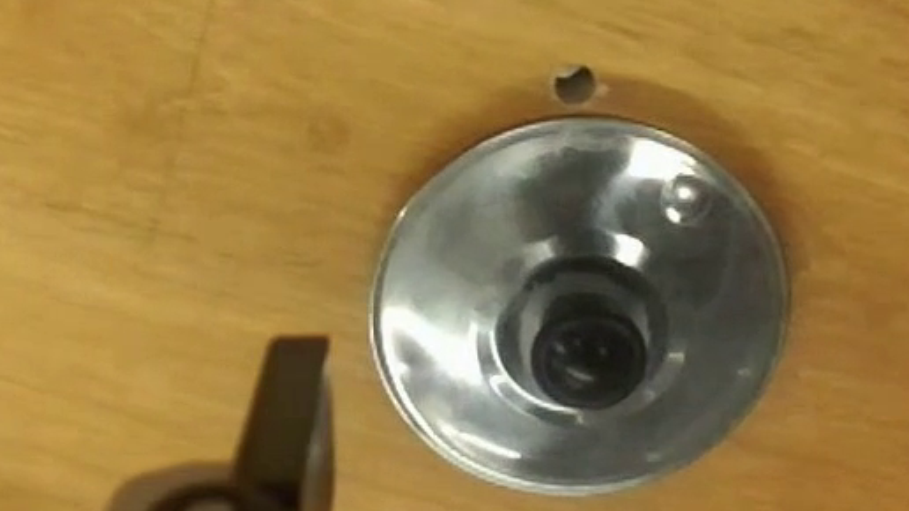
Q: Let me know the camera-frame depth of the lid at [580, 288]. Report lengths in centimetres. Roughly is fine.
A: about 29 centimetres
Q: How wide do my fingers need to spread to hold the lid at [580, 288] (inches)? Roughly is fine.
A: about 4 inches
